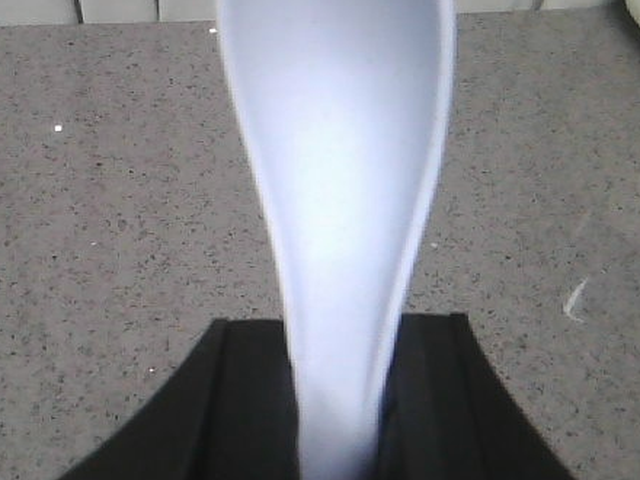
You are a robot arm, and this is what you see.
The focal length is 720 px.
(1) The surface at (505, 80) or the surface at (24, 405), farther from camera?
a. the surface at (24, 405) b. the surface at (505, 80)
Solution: b. the surface at (505, 80)
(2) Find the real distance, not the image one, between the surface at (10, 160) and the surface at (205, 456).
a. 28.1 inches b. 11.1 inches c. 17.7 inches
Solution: c. 17.7 inches
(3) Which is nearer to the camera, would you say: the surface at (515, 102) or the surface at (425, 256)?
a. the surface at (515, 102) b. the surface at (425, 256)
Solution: b. the surface at (425, 256)
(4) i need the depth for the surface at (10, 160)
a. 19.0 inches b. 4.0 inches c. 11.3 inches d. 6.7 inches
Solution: a. 19.0 inches
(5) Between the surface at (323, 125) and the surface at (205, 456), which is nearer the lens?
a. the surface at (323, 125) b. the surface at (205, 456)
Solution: b. the surface at (205, 456)
